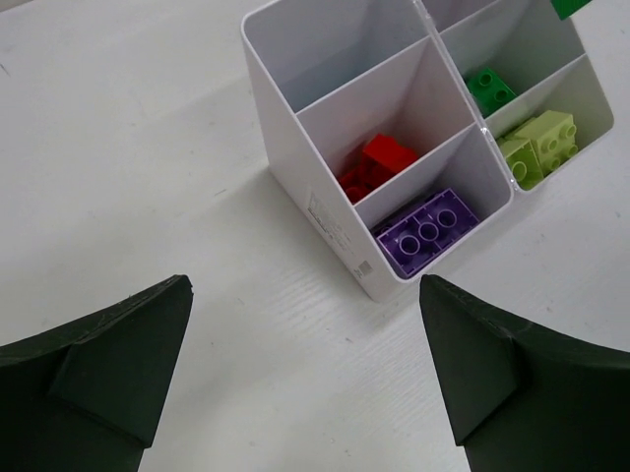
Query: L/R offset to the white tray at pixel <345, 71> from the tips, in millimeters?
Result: 25 mm to the right
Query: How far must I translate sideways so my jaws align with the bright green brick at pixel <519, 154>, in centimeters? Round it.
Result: 14 cm to the right
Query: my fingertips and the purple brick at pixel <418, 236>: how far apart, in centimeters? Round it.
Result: 12 cm
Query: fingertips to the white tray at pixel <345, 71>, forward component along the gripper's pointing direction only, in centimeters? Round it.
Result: 18 cm
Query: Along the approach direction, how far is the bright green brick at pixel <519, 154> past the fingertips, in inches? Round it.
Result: 5 in
